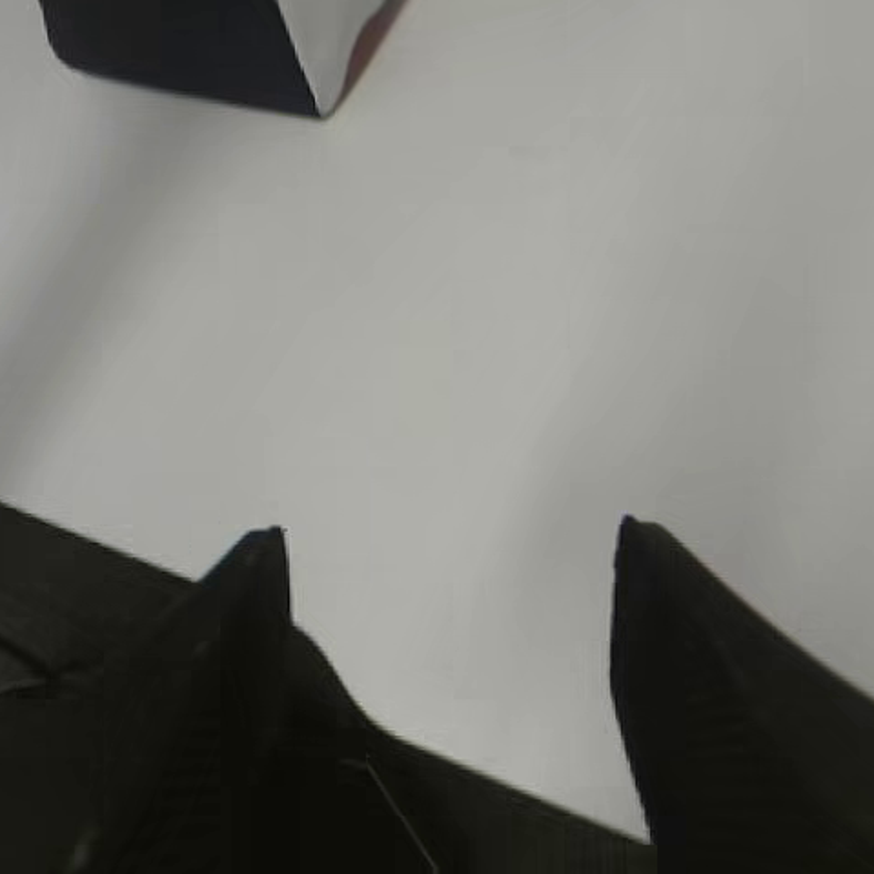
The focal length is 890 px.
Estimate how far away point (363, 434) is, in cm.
38.0
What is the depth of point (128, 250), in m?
0.419
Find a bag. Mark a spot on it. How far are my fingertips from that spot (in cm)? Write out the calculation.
Where the fingertips would meet: at (449, 589), depth ≈ 12.1 cm
Bag: at (199, 48), depth ≈ 39.0 cm
Forward = object depth - fingertip depth = 39.0 - 12.1 = 26.9 cm
Right of the fingertips ≈ -11.1 cm
Down from the fingertips ≈ -17.9 cm
Distance = sqrt(forward^2 + right^2 + down^2) = sqrt(26.9^2 + (-11.1)^2 + (-17.9)^2) = 34.2 cm
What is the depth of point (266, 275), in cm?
40.9
